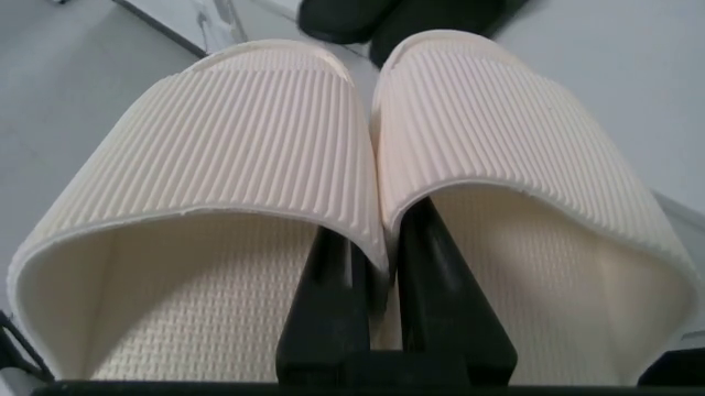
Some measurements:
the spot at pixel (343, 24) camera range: 35.3 cm
